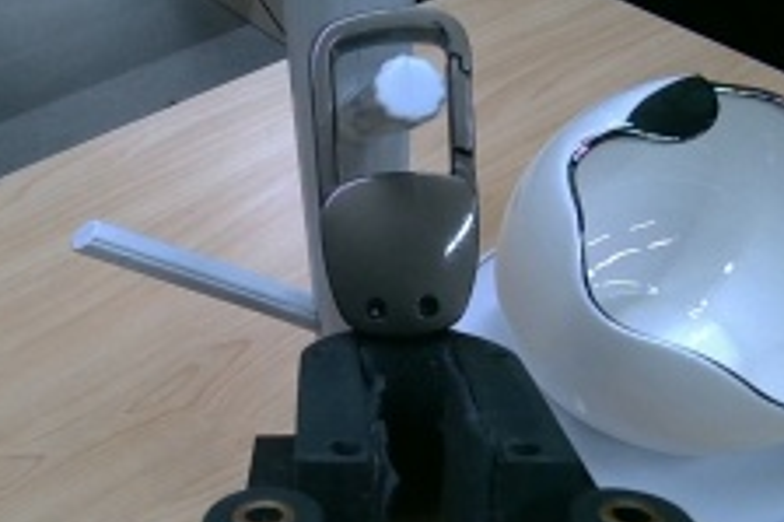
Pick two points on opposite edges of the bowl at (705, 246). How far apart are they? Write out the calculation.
True size ≈ 12.2 cm
Opposite edges: (700, 78), (700, 453)
Size in pixels = 453 - 78 = 375 px
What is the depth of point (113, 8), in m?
1.761
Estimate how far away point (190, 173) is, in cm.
41.9
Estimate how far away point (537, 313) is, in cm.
24.6
